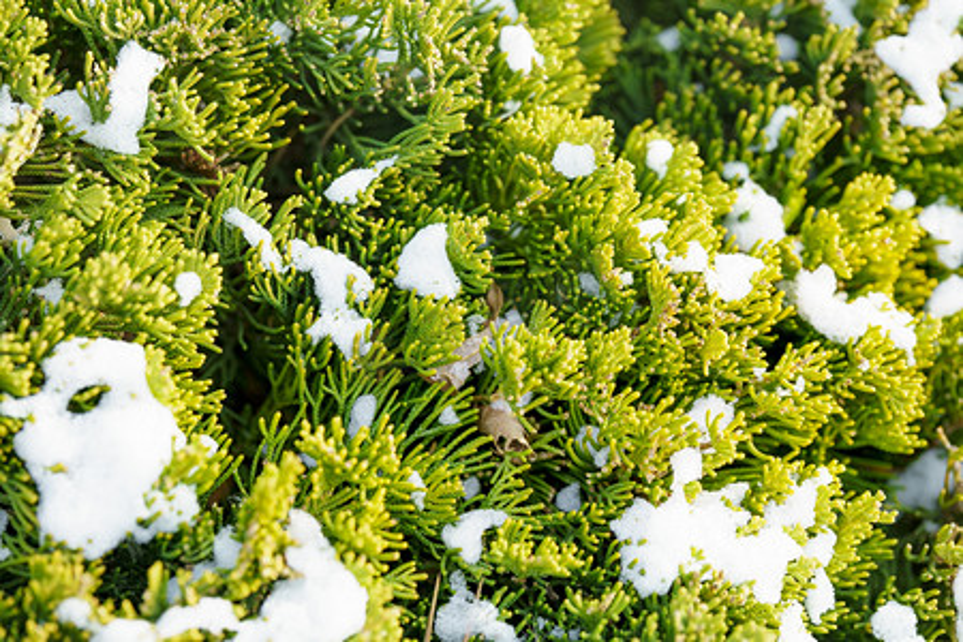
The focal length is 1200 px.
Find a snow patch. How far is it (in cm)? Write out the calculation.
Location: (429, 264)
Edge pixels: (422, 227), (435, 296)
Span in pixels = √((435 − 422)² + (296 − 227)²) = 70 px
True span ≈ 2.9 cm
Depth = focal length × true span / span in pixels = 1200 × 2.9 / 70 = 49.7 cm
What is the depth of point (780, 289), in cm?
54.7
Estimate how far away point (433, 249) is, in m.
0.503
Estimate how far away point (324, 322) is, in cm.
48.8
